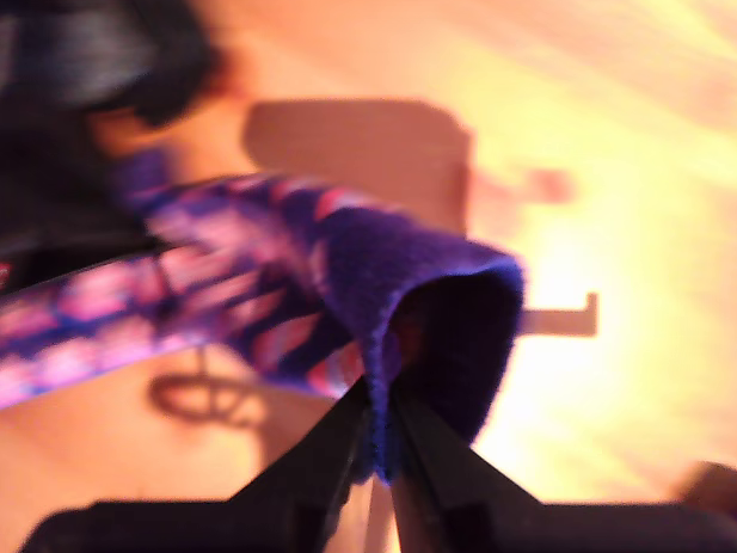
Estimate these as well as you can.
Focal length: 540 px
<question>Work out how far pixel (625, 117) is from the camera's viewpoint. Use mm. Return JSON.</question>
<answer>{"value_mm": 228}</answer>
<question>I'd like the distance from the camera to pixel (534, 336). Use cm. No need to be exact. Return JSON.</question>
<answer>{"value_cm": 24}</answer>
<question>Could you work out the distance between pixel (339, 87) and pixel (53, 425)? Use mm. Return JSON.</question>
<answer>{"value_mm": 209}</answer>
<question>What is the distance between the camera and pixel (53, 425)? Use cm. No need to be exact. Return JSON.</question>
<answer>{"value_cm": 26}</answer>
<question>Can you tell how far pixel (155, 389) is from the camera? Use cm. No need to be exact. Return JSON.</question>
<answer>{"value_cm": 26}</answer>
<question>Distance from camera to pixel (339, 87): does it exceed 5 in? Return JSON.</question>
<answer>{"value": true}</answer>
